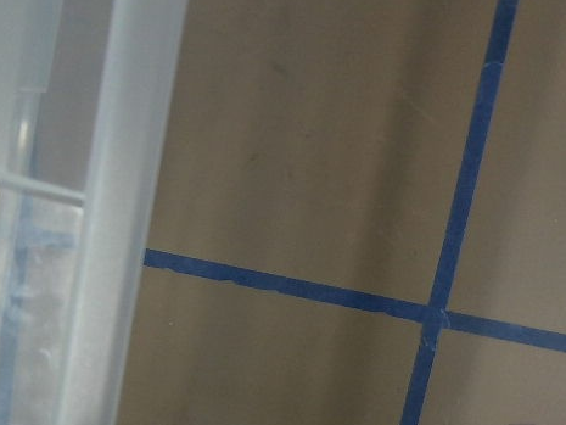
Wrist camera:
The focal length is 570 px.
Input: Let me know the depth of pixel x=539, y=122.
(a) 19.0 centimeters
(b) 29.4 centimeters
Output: (b)
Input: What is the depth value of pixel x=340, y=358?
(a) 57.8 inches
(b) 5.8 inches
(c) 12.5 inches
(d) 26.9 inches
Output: (c)
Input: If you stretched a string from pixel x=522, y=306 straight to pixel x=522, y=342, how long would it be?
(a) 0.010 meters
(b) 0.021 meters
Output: (b)
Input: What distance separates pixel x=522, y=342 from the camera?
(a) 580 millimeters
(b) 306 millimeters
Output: (b)
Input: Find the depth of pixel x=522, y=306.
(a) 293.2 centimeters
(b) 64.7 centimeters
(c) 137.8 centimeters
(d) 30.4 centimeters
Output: (d)
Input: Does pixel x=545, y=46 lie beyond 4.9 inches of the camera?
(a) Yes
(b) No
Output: (a)
